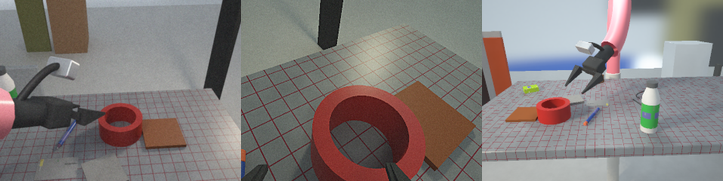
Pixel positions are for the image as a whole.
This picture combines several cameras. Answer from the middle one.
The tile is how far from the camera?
9.8 inches.
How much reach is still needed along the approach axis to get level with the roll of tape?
4.3 inches.
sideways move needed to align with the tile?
Right 5.1 inches.
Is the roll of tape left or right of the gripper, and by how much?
Right 2.1 inches.
